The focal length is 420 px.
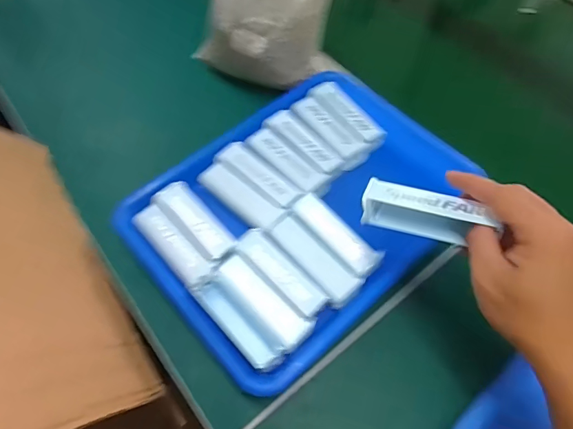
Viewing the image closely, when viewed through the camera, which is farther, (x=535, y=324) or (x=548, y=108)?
(x=548, y=108)

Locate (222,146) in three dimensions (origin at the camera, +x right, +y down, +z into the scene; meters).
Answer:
(-0.073, -0.078, 0.472)

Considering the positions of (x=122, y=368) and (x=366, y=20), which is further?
(x=366, y=20)

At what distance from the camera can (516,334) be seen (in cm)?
26.7

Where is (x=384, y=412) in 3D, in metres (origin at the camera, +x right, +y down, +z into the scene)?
(0.084, 0.170, 0.358)

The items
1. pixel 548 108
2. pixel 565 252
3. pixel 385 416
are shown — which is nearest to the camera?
pixel 565 252

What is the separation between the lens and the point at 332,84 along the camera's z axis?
0.523m

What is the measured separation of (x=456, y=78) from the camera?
2.791ft

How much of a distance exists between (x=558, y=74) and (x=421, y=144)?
47.0 centimetres

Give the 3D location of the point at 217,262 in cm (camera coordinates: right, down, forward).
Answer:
(-6.7, 4.6, 40.1)

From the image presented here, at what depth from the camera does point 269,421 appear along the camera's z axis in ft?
1.175

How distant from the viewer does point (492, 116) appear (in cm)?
83.0

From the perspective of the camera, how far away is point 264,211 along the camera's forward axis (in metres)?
0.431

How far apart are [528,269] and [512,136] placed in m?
0.653

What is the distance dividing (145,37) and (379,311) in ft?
1.879

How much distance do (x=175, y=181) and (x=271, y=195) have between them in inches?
4.17

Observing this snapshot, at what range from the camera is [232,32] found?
480 millimetres

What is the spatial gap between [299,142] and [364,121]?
0.276 ft

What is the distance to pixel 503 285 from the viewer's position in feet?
0.887

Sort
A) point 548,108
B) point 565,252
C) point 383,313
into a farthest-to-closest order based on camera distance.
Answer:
1. point 548,108
2. point 383,313
3. point 565,252

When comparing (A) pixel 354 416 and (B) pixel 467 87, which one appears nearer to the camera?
(A) pixel 354 416

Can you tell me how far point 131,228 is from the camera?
0.425 meters

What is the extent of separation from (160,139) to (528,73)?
27.34 inches
